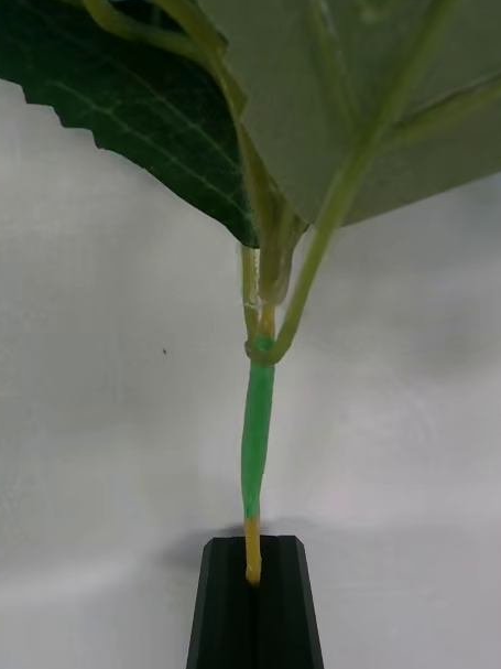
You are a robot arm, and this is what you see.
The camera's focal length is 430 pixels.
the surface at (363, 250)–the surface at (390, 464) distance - 2 inches
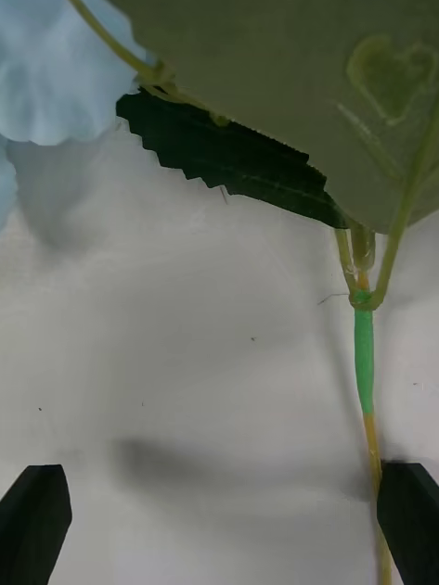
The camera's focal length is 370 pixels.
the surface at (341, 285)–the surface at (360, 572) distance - 4 inches
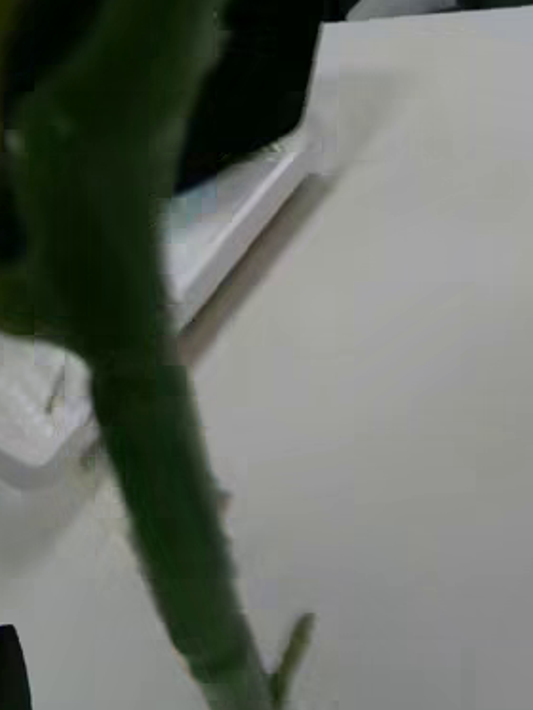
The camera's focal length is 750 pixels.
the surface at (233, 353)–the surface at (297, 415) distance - 4 inches
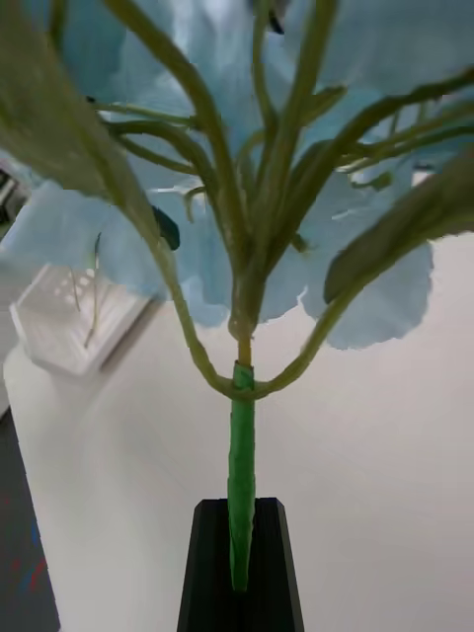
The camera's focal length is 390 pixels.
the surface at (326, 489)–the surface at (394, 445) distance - 3 inches
